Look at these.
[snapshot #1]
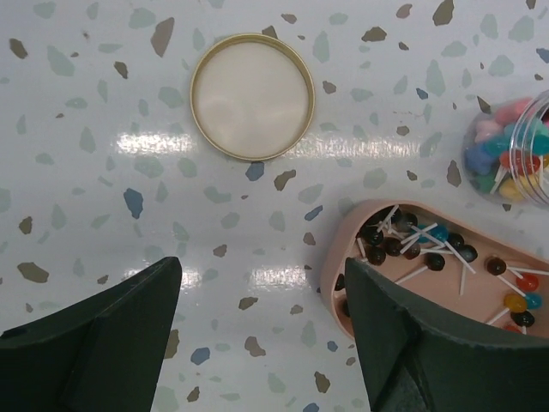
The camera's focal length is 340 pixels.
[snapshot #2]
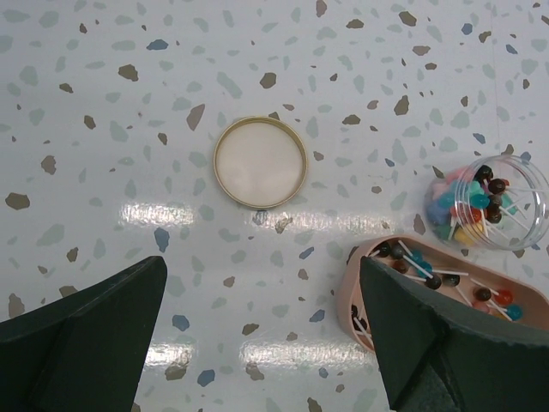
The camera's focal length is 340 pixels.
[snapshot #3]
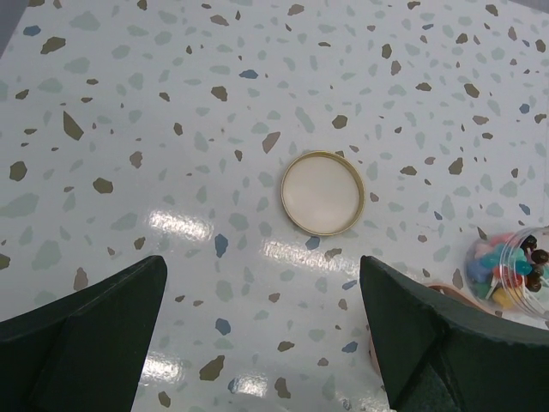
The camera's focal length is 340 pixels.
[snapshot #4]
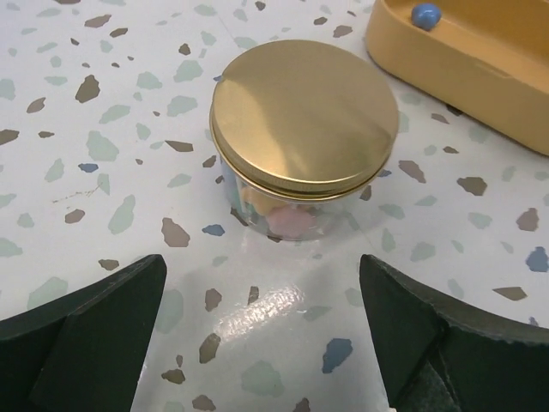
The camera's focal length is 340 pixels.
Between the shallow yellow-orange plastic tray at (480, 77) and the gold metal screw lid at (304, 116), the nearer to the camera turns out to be the gold metal screw lid.
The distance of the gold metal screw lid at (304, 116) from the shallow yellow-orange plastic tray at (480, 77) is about 14.7 cm.
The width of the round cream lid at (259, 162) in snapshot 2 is 8.8 cm.
